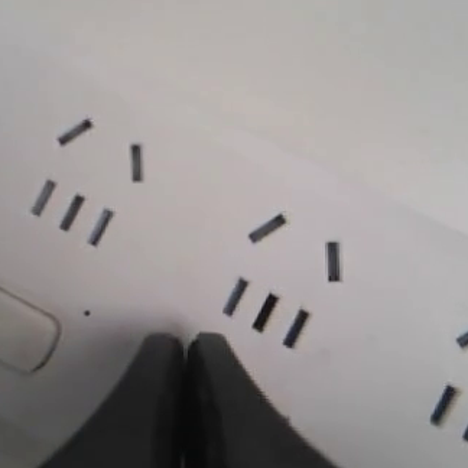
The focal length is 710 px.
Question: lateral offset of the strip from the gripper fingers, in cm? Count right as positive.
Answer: 0.2

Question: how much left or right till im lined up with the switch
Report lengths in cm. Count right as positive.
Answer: -3.4

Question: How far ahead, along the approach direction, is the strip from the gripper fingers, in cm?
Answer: 2.7

